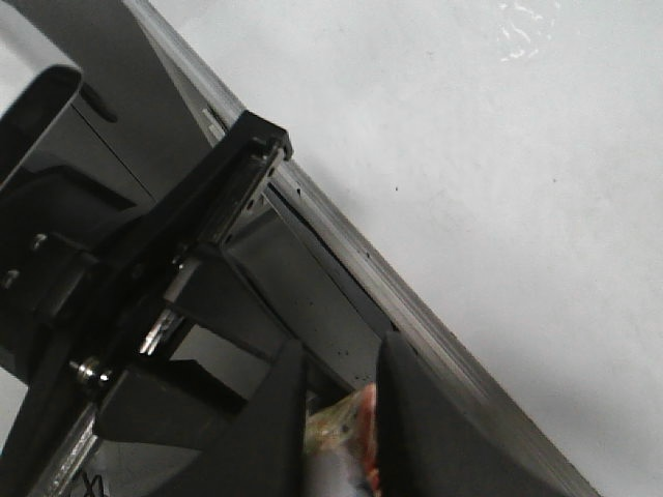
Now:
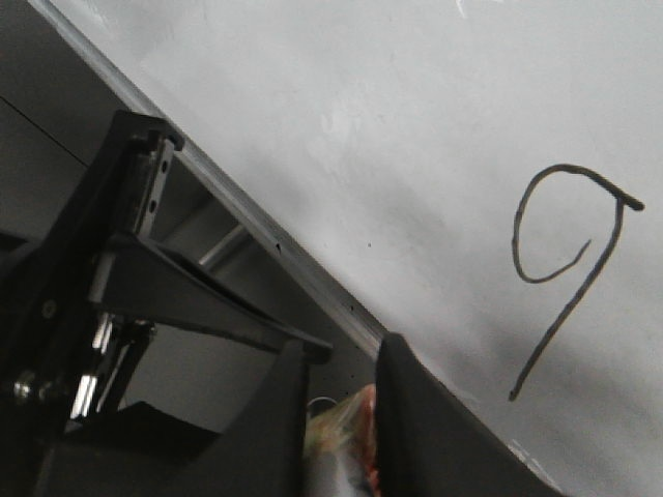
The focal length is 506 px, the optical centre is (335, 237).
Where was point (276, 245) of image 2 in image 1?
[297, 189]
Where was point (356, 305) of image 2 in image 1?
[373, 253]
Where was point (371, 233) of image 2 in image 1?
[401, 175]
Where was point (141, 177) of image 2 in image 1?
moved
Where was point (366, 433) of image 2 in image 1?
on the gripper
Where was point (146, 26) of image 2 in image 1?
out of view
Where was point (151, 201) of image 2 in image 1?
moved
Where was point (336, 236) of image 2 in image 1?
[363, 179]
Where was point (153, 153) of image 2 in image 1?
moved
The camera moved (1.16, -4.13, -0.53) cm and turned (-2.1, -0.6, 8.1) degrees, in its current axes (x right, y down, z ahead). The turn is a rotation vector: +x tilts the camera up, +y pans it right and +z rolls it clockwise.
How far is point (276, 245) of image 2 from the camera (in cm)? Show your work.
Match in image 1: (297, 189)
Lens distortion: small
Corrected for the turn = (297, 189) rotated by (2.1, 0.6, -8.1) degrees = (294, 176)
Disparity in y = 176 - 245 = -69 px
Pixels from centre = 176 - 237 = -61 px
Depth = (focal length * move down - pixels from centre * move ahead) / disparity = (506 * (-4.13) - (-61) * (-0.53)) / (-69) = (-2089.78 - 32.33) / (-69) = -2122.11 / (-69) = 30.8 cm
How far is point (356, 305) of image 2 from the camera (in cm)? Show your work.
Match in image 1: (373, 253)
Lens distortion: small
Corrected for the turn = (373, 253) rotated by (2.1, 0.6, -8.1) degrees = (379, 229)
Disparity in y = 229 - 305 = -76 px
Pixels from centre = 229 - 237 = -8 px
Depth = (focal length * move down - pixels from centre * move ahead) / disparity = (506 * (-4.13) - (-8) * (-0.53)) / (-76) = (-2089.78 - 4.24) / (-76) = -2094.02 / (-76) = 27.6 cm
